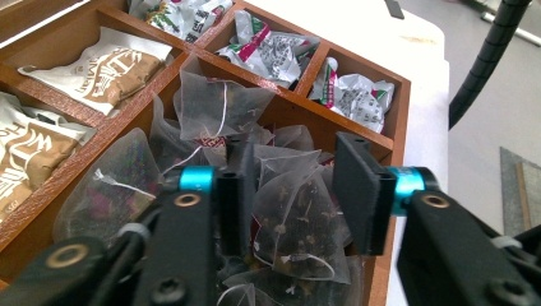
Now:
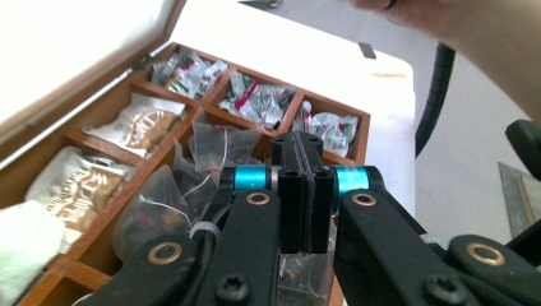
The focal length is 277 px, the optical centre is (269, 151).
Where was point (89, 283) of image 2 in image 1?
out of view
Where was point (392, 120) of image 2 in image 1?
[423, 92]
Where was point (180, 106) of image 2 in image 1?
[165, 48]
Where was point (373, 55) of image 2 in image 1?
[400, 15]
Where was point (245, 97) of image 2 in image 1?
[253, 45]
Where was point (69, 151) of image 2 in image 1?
[1, 98]
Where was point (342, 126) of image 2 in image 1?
[375, 94]
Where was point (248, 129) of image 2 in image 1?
[255, 87]
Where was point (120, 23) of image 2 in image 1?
out of view
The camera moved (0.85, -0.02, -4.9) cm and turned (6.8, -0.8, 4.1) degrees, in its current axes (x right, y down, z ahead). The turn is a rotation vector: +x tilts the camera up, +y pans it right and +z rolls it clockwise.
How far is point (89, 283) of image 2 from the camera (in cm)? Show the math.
In image 1: out of view, so can't triangulate
Depth by eye ≈ 12.2 cm
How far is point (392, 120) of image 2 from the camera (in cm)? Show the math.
In image 1: (423, 92)
Lens distortion: small
With the camera's turn undone = (423, 92) rotated by (-6.8, 0.8, -4.1) degrees = (422, 115)
Shift in x = 422 − 392 = 30 px
Pixels from centre = 422 − 269 = 153 px
Depth = (focal length × move right − pixels from centre × move ahead) ÷ shift = (277 × 0.85 − 153 × (-4.9)) ÷ 30 = (235.45 − (-749.7)) ÷ 30 = 985.15 ÷ 30 = 32.8 cm
